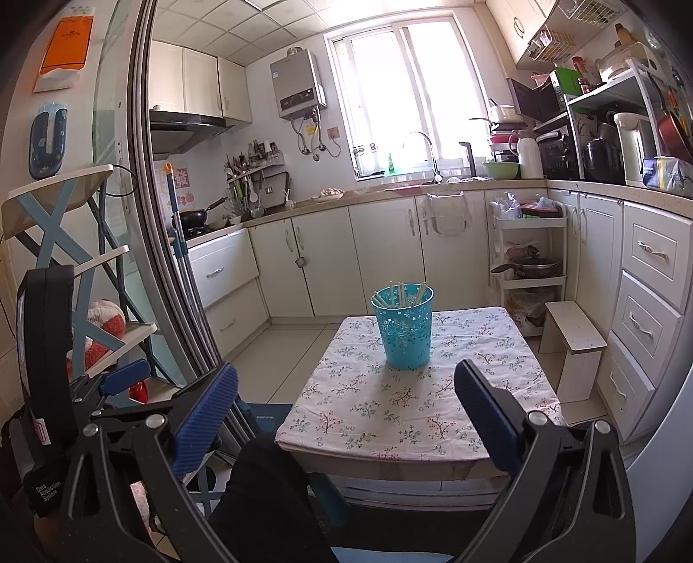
From where the picture was taken, the floral cloth near (359,416) is about 45.5 cm away.
From where the picture was taken, the point at (302,284) is about 171.8 cm away.
From where the picture was taken, the chopsticks near (401,292) is about 61.0 cm away.
From where the picture was taken, the point at (231,265) is about 151.9 cm away.
From where the picture was taken, the point at (465,461) is about 30.7 cm away.
